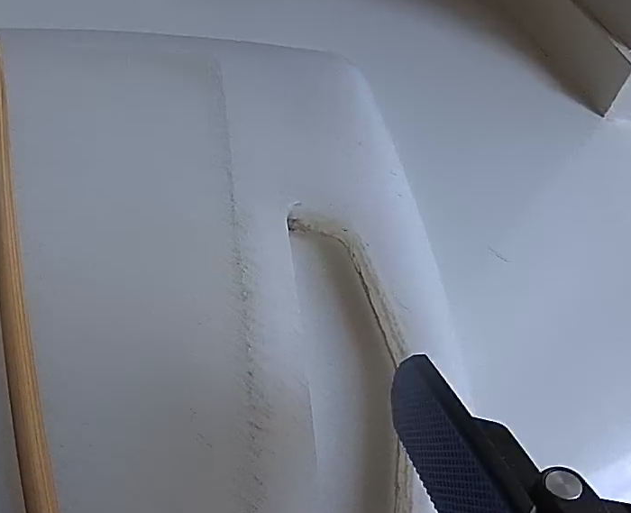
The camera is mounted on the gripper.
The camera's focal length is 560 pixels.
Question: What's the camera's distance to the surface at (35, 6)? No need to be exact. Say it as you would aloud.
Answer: Twenty-one centimetres.

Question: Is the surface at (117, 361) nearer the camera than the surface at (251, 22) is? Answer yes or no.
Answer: Yes.

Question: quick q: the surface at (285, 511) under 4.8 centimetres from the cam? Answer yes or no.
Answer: No.

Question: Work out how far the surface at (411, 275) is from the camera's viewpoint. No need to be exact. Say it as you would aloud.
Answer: Sixteen centimetres.

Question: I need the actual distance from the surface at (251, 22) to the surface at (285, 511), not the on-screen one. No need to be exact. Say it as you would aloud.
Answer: Twenty-one centimetres.

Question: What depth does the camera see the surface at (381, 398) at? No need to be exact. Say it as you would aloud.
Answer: Fourteen centimetres.

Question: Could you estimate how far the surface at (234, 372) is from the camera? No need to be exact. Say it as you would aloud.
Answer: Thirteen centimetres.

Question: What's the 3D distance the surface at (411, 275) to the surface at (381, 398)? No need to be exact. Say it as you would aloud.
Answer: Four centimetres.

